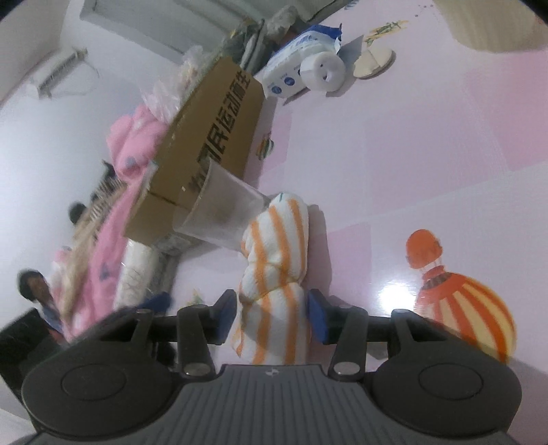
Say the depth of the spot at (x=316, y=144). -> Roughly 23.6 centimeters.
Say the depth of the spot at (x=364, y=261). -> Roughly 15.2 centimeters.
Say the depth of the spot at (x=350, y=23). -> Roughly 28.1 centimeters.
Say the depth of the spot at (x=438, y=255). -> Roughly 11.5 centimeters.
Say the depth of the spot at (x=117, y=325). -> Roughly 7.5 centimeters.
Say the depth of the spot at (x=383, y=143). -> Roughly 17.1 centimeters.
